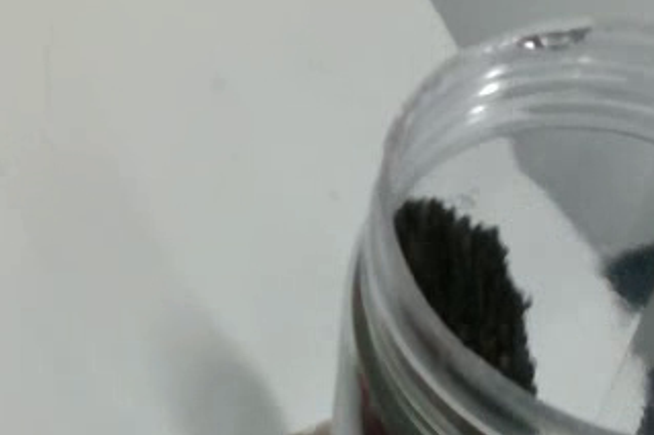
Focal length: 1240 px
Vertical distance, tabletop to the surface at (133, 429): 0.000m
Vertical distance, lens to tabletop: 0.350m
